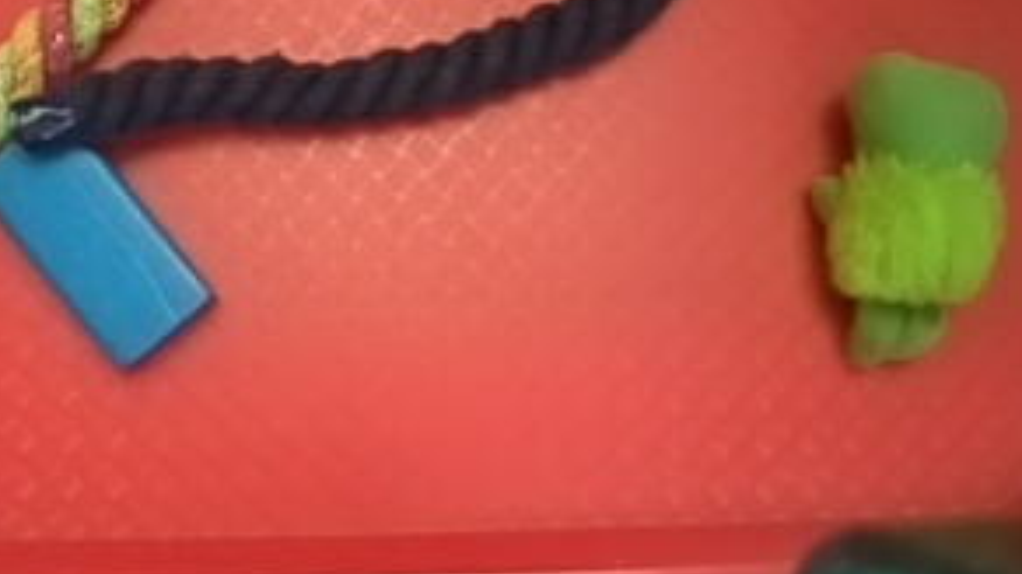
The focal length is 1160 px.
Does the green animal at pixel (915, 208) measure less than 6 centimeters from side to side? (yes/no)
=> yes
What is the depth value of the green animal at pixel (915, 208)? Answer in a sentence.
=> The green animal at pixel (915, 208) sits about 25.6 centimeters away.
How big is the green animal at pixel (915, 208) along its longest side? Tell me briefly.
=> Maybe 7.0 centimeters.
